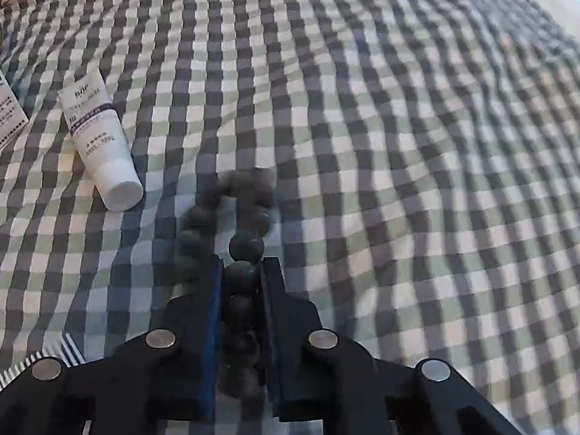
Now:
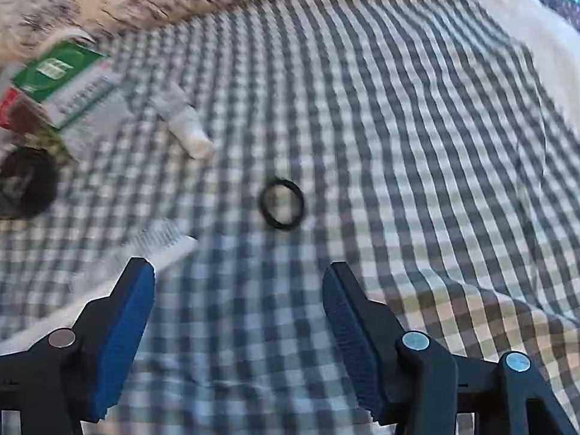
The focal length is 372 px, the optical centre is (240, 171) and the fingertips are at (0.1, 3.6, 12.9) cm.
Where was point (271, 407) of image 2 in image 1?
out of view
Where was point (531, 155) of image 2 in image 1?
out of view
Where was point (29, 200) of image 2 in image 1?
out of view
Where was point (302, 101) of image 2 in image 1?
[299, 109]
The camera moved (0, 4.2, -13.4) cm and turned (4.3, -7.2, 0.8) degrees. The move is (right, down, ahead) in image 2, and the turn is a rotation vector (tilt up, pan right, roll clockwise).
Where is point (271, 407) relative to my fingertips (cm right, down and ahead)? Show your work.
Same point in image 1: out of view, so can't triangulate
Depth by eye ~ 16.7 cm
Right of the camera ~ 1.7 cm
Down from the camera ~ 12.5 cm
Offset = (right, down, depth) - fingertips = (1.7, 12.5, 16.7) - (0.1, 3.6, 12.9) = (1.6, 8.9, 3.8) cm
If I closed now, would that point be between the fingertips? no
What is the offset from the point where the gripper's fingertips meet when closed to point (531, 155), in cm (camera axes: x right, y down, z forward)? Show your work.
Same point in image 1: out of view, so can't triangulate
Depth by eye ~ 23.2 cm
Right of the camera ~ 23.6 cm
Down from the camera ~ -1.3 cm
Offset = (right, down, depth) - fingertips = (23.6, -1.3, 23.2) - (0.1, 3.6, 12.9) = (23.5, -4.9, 10.3) cm
If I closed now, would that point be between the fingertips? no
